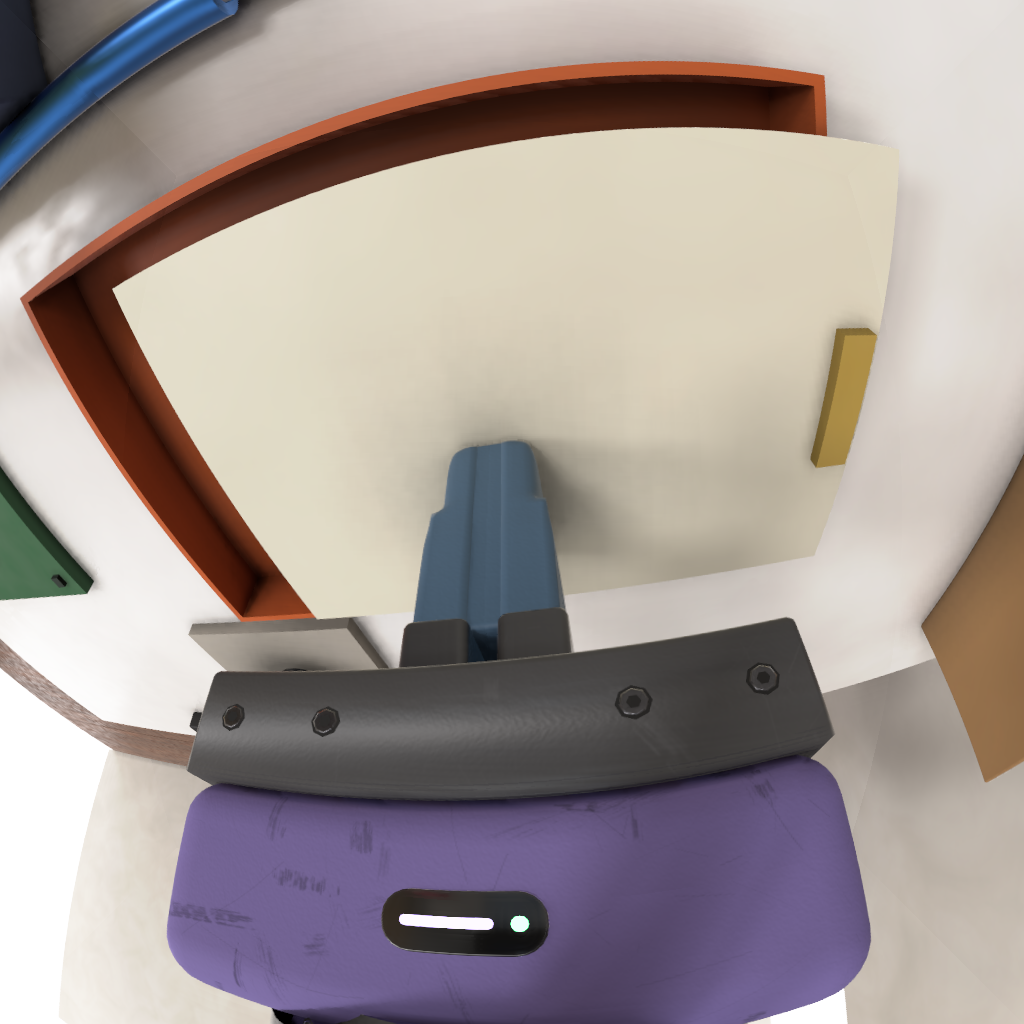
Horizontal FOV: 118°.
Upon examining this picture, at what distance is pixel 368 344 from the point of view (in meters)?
0.100

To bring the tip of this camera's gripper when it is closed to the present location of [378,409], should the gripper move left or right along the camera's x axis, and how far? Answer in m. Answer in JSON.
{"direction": "left", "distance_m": 0.029}

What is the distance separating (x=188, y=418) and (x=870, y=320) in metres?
0.174

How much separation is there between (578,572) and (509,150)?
118mm

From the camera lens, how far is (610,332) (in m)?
0.099

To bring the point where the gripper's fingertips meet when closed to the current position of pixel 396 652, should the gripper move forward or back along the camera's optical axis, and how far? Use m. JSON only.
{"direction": "forward", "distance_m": 0.128}

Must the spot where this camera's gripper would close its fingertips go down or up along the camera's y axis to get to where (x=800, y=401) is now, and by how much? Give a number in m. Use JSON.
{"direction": "up", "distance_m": 0.025}

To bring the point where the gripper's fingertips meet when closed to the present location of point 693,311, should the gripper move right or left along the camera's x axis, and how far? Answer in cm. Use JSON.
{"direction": "right", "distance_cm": 4.0}

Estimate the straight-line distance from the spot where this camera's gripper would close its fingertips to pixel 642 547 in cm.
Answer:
4.6

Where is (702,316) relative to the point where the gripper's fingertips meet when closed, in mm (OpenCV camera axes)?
(43, -39, -36)

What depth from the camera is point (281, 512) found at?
0.438ft

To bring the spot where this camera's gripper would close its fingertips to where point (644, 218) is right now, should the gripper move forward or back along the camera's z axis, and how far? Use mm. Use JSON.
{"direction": "back", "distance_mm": 50}

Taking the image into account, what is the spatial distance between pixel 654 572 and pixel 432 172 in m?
0.128

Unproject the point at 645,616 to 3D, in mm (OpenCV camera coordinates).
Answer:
(67, 52, 238)

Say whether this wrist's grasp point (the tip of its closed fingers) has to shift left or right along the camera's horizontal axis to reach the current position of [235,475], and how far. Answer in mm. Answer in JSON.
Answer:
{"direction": "left", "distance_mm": 75}

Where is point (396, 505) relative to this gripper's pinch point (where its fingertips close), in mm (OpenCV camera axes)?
(-29, 1, 1)

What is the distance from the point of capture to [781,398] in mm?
109

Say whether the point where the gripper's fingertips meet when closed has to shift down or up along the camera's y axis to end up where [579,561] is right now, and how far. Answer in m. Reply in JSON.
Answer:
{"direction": "down", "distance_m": 0.018}

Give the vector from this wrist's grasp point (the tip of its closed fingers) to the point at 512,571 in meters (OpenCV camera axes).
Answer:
(0.002, 0.014, -0.044)

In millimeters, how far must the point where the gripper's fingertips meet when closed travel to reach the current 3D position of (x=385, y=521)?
34
